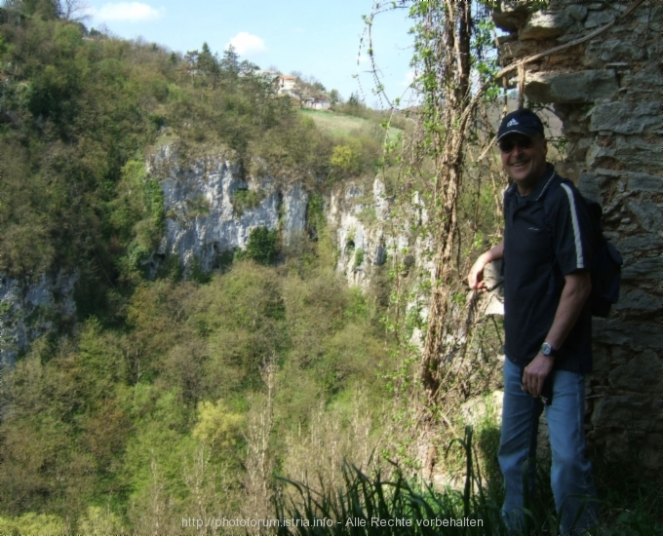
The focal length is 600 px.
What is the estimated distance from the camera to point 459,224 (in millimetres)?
3578

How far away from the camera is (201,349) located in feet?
90.8

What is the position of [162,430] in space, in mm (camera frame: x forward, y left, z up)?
(23359, 6564, -6299)

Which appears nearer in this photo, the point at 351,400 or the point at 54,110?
the point at 351,400

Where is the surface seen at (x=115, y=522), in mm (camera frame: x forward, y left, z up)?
(18203, 6530, -7710)

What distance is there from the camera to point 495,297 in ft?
8.82

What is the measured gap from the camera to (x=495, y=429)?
10.3 ft

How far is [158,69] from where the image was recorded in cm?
3841

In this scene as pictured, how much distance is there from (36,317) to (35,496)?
9.76 m

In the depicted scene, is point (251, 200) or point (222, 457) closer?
point (222, 457)

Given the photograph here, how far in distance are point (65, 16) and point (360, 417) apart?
3421 centimetres

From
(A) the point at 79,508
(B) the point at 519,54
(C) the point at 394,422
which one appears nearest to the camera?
(B) the point at 519,54

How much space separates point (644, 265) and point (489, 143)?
1133 mm

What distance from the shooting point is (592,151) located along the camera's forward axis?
2537 millimetres

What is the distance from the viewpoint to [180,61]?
40.9 metres

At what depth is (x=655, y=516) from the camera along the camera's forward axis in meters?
1.96

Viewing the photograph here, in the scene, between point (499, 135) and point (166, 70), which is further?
point (166, 70)

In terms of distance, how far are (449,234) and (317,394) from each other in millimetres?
21217

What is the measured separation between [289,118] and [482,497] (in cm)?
3749

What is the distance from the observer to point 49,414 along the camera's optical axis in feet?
75.0

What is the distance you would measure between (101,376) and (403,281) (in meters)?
24.7

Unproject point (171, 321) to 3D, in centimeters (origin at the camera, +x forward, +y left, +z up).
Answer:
(2975, 793, -263)

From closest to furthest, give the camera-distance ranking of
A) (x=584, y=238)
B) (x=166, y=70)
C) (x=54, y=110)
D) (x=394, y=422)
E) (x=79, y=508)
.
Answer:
1. (x=584, y=238)
2. (x=394, y=422)
3. (x=79, y=508)
4. (x=54, y=110)
5. (x=166, y=70)
